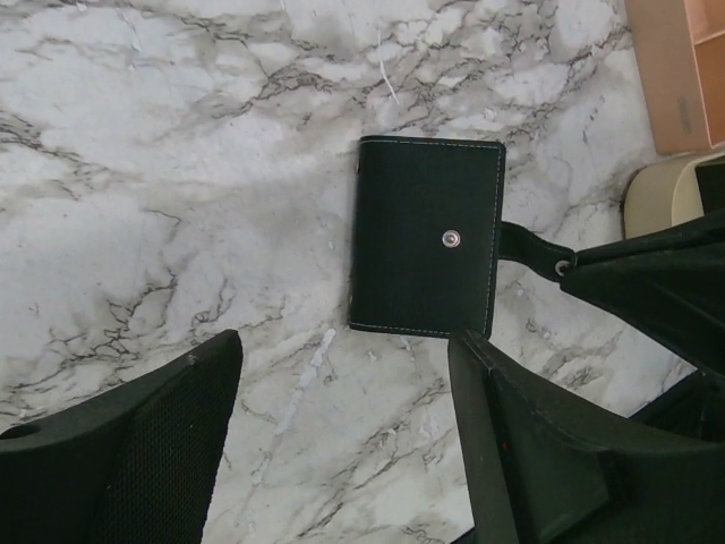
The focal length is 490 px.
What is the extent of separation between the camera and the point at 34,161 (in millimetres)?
198

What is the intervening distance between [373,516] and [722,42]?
1.452 feet

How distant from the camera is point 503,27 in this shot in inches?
12.58

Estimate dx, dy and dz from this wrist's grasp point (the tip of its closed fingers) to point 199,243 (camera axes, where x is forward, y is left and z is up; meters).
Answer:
(0.084, 0.071, 0.034)

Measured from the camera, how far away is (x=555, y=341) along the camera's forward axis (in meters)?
0.370

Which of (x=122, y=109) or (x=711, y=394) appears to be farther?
(x=711, y=394)

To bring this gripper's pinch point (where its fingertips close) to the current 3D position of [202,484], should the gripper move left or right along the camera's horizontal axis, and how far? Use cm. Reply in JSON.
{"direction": "left", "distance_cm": 3.1}

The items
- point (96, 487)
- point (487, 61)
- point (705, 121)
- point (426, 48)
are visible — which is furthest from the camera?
point (705, 121)

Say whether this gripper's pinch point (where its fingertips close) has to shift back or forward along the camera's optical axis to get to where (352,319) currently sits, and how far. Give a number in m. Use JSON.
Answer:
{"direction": "forward", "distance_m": 0.117}

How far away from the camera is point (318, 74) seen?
0.843 feet

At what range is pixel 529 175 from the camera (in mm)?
342

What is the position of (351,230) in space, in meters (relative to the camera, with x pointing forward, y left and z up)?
(0.274, 0.006, 0.023)

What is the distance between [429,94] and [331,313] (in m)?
0.143

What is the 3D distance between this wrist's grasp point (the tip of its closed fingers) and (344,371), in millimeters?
134

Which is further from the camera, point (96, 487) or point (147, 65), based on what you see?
point (147, 65)

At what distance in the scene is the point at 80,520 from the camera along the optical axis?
6.4 centimetres

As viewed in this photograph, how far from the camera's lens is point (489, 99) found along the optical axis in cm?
31.8

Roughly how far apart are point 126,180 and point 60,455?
180mm

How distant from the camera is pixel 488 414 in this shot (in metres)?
0.102

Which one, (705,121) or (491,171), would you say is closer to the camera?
(491,171)

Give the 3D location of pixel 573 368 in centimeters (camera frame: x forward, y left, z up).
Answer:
(38.4, -16.7, -7.7)

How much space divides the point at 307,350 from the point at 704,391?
42.8cm

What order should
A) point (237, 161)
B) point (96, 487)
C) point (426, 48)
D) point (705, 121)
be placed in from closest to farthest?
1. point (96, 487)
2. point (237, 161)
3. point (426, 48)
4. point (705, 121)

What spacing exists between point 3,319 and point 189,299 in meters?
0.072

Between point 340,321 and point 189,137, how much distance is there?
0.399 ft

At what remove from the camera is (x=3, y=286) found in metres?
0.195

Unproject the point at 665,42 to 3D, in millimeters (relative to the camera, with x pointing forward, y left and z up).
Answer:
(374, -233, 177)
